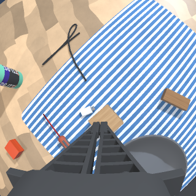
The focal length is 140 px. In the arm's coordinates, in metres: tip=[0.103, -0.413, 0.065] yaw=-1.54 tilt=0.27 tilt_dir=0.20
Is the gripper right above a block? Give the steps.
Block: pixel (107, 116)
Spot straight below the gripper: (106, 117)
Gap right in the image ≈ 0.001 m
Gap up in the image ≈ 0.001 m
Image right, in the arm's axes = (cos(yaw), sin(yaw)) = (cos(-1.54), sin(-1.54)) = (0.031, -1.000)
Image up, in the arm's axes = (-sin(yaw), cos(yaw)) = (1.000, 0.031)
Move = gap right * image right + gap up * image up = 0.001 * (0.031, -1.000) + 0.001 * (1.000, 0.031) = (0.001, -0.001) m
Goal = tip + move = (0.103, -0.413) + (0.001, -0.001) = (0.104, -0.414) m
Distance to move = sqrt(0.001^2 + (-0.001)^2) = 0.001 m
Lined up (within 0.02 m)? 0.001 < 0.02, so yes
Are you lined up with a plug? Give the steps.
Plug: pixel (87, 110)
Spot straight below the gripper: (106, 117)
Gap right in the image ≈ -0.041 m
Gap up in the image ≈ 0.012 m
Image right, in the arm's axes = (cos(yaw), sin(yaw)) = (cos(-1.54), sin(-1.54)) = (0.031, -1.000)
Image up, in the arm's axes = (-sin(yaw), cos(yaw)) = (1.000, 0.031)
Move = gap right * image right + gap up * image up = -0.041 * (0.031, -1.000) + 0.012 * (1.000, 0.031) = (0.011, 0.041) m
Goal = tip + move = (0.103, -0.413) + (0.011, 0.041) = (0.114, -0.372) m
Distance to move = sqrt(0.011^2 + 0.041^2) = 0.042 m
Lined up (within 0.02 m)? 0.042 >= 0.02, so no
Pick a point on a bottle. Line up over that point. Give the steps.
Bottle: pixel (0, 75)
Spot straight below the gripper: (106, 117)
Gap right in the image ≈ -0.207 m
Gap up in the image ≈ 0.083 m
Image right, in the arm's axes = (cos(yaw), sin(yaw)) = (cos(-1.54), sin(-1.54)) = (0.031, -1.000)
Image up, in the arm's axes = (-sin(yaw), cos(yaw)) = (1.000, 0.031)
Move = gap right * image right + gap up * image up = -0.207 * (0.031, -1.000) + 0.083 * (1.000, 0.031) = (0.077, 0.210) m
Goal = tip + move = (0.103, -0.413) + (0.077, 0.210) = (0.180, -0.203) m
Distance to move = sqrt(0.077^2 + 0.210^2) = 0.224 m
Lined up to begin with (within 0.02 m)? 0.224 >= 0.02, so no
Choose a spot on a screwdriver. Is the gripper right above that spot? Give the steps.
Screwdriver: pixel (61, 139)
Spot straight below the gripper: (106, 117)
Gap right in the image ≈ -0.097 m
Gap up in the image ≈ -0.044 m
Image right, in the arm's axes = (cos(yaw), sin(yaw)) = (cos(-1.54), sin(-1.54)) = (0.031, -1.000)
Image up, in the arm's axes = (-sin(yaw), cos(yaw)) = (1.000, 0.031)
Move = gap right * image right + gap up * image up = -0.097 * (0.031, -1.000) + (-0.044) * (1.000, 0.031) = (-0.047, 0.096) m
Goal = tip + move = (0.103, -0.413) + (-0.047, 0.096) = (0.056, -0.317) m
Distance to move = sqrt((-0.047)^2 + 0.096^2) = 0.107 m
Lined up (within 0.02 m)? 0.107 >= 0.02, so no
